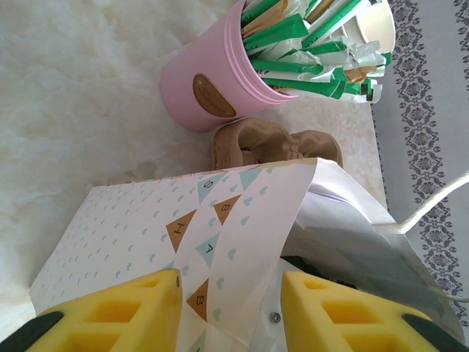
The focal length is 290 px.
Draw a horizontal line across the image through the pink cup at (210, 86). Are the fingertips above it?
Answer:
No.
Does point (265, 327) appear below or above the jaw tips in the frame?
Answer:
In the frame, point (265, 327) is below the jaw tips.
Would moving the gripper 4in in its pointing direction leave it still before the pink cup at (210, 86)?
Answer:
yes
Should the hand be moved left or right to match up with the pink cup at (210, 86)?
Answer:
Pretty sure it's left.
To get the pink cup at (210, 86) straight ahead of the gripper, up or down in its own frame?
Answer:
Go up.
